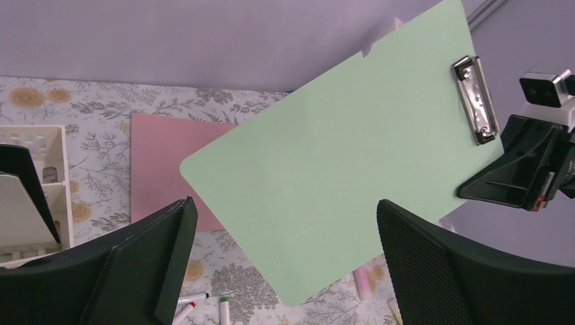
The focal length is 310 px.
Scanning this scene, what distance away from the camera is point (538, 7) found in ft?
2.295

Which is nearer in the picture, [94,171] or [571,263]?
[94,171]

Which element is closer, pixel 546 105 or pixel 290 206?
pixel 290 206

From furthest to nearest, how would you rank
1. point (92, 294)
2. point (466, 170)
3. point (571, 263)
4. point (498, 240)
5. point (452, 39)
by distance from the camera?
1. point (498, 240)
2. point (571, 263)
3. point (466, 170)
4. point (452, 39)
5. point (92, 294)

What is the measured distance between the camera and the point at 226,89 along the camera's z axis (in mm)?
687

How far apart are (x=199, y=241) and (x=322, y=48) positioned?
0.473m

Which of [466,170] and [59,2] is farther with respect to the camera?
[59,2]

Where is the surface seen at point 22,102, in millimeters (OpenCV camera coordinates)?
(-396, -90, 465)

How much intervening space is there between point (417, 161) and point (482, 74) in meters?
0.106

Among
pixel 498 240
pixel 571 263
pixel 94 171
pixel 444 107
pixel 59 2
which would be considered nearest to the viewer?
pixel 444 107

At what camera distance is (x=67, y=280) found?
0.063 meters

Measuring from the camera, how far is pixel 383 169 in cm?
32.6

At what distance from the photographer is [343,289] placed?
57.1 cm

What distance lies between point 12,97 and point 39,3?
0.506ft

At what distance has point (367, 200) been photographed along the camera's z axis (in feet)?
1.097

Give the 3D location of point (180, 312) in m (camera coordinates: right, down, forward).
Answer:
(-0.146, 0.204, 0.423)

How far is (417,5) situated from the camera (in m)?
0.672

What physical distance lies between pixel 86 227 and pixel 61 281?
43.3 cm

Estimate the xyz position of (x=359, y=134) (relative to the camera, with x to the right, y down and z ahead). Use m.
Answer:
(0.071, -0.027, 0.309)

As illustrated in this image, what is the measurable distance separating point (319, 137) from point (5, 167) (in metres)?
0.229

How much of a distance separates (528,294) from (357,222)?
11.48 inches

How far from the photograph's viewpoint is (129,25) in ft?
1.539

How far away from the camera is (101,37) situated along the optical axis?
0.471 meters
